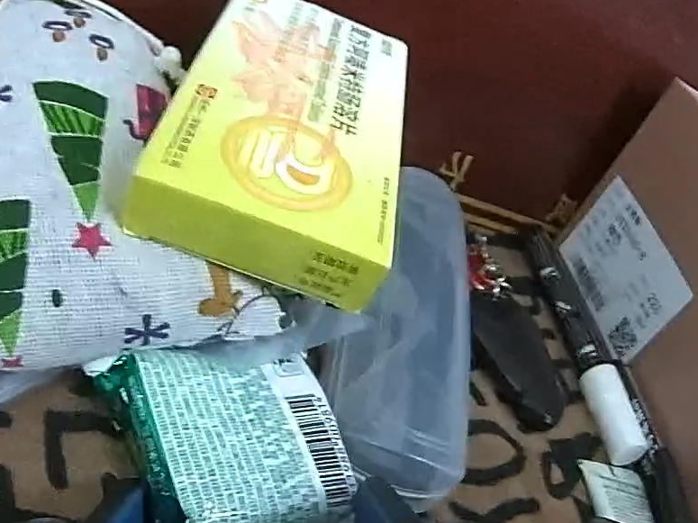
Q1. With the camera turned upside down around its lens axis, which side of the green snack packet near 244,446 would the tree-print pouch near 28,212 be on, right or left?
A1. right

Q2. To centre the green snack packet near 244,446 in view, should the wrist camera pan left or right?
A2. left

Q3. In a camera coordinate system whose z axis points into the scene, would the tree-print pouch near 28,212 sit at a lower z than the marker near 600,374?
A3. yes

